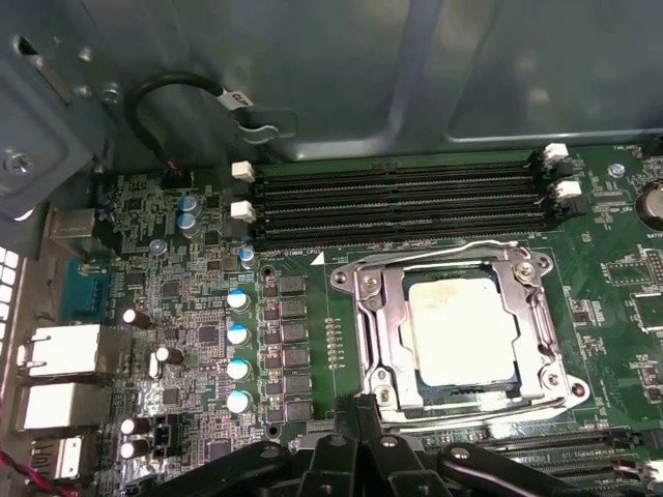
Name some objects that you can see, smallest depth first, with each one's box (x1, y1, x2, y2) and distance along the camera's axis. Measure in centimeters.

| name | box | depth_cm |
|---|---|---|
| black cable | [123, 72, 251, 169] | 15.4 |
| black RAM slot | [528, 457, 615, 478] | 16.0 |
| blue-topped capacitor | [227, 390, 253, 414] | 16.1 |
| black RAM slot | [481, 429, 641, 452] | 16.3 |
| blue-topped capacitor | [227, 358, 252, 381] | 16.6 |
| blue-topped capacitor | [227, 324, 251, 347] | 17.0 |
| blue-topped capacitor | [227, 289, 251, 313] | 17.6 |
| green motherboard | [61, 146, 663, 495] | 18.1 |
| blue-topped capacitor | [239, 246, 257, 269] | 18.4 |
| blue-topped capacitor | [177, 213, 200, 238] | 18.8 |
| blue-topped capacitor | [177, 196, 201, 216] | 19.2 |
| black RAM slot | [256, 216, 547, 251] | 19.5 |
| black RAM slot | [265, 199, 539, 230] | 19.9 |
| black RAM slot | [258, 178, 537, 210] | 20.2 |
| black RAM slot | [256, 163, 529, 192] | 20.4 |

